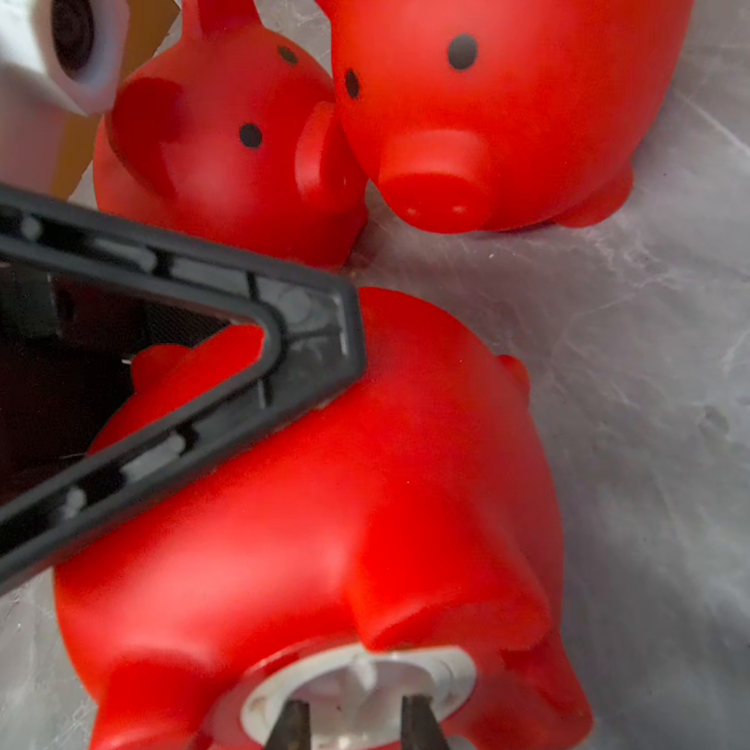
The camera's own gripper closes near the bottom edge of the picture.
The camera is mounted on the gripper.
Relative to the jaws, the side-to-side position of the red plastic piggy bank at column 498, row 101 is 3.5 centimetres to the right.
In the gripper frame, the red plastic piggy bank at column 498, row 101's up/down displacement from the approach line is 10.2 centimetres up.
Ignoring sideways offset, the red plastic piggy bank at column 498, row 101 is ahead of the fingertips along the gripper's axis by 8.7 centimetres.
